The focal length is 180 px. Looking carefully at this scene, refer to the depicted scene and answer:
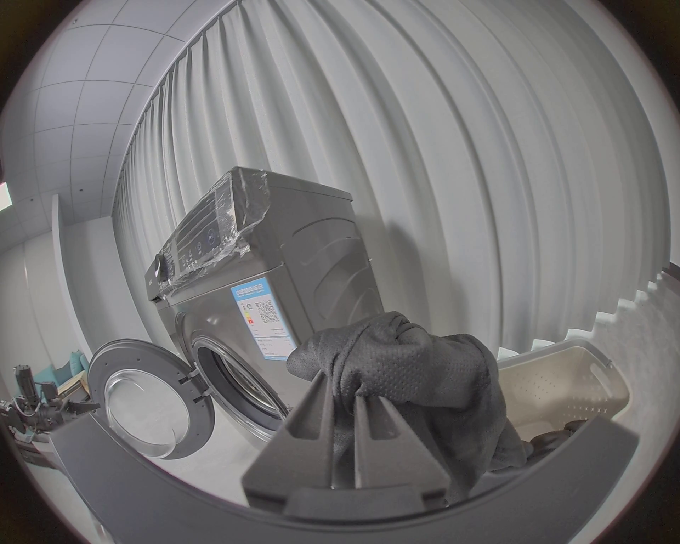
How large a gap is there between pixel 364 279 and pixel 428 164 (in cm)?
51.8

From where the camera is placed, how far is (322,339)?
8.9 cm

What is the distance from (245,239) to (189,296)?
21.8 cm

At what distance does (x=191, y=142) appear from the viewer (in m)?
0.84

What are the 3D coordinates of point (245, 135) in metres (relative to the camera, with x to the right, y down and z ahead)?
(-0.477, -0.681, 0.730)

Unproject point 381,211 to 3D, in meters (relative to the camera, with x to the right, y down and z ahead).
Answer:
(0.163, -0.237, 0.705)

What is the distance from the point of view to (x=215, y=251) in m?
0.20

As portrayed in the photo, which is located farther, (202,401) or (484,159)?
(484,159)

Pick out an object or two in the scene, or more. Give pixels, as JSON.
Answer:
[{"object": "cream laundry basket", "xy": [567, 386]}]

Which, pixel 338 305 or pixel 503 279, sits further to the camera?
pixel 503 279

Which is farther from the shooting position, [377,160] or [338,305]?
[377,160]

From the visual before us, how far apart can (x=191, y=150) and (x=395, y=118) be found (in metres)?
1.22

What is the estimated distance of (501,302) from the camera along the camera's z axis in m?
0.60

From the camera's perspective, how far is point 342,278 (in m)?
0.35

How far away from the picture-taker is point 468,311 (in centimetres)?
68.1

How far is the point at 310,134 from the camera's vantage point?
2.174 ft

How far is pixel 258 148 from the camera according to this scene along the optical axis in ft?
2.51

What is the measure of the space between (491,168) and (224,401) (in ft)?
4.01
